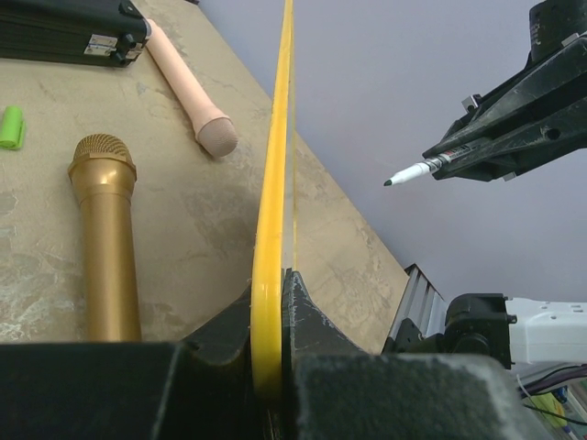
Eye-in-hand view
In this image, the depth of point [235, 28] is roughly 29.8 in.
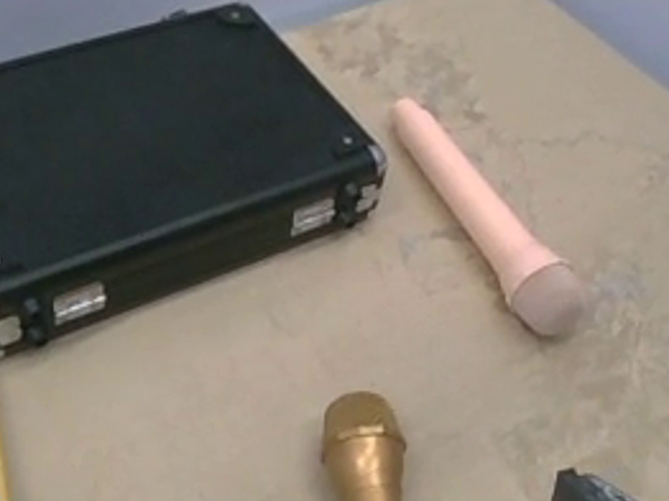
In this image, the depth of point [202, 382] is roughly 24.2 in.
